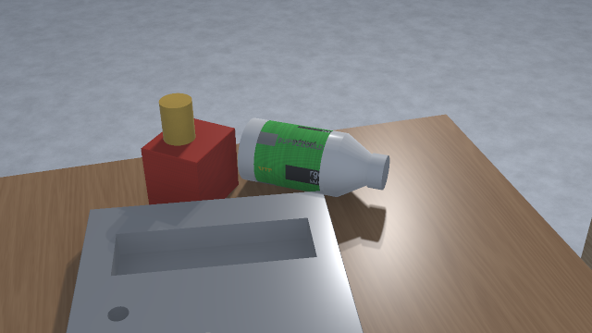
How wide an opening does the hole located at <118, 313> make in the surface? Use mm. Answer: 14 mm
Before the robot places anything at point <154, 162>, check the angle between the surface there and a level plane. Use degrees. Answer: 90°
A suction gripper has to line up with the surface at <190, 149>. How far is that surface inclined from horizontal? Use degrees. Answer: 0°
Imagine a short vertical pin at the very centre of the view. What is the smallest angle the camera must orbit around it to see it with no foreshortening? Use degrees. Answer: 33°
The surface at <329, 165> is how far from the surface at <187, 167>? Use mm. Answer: 116 mm
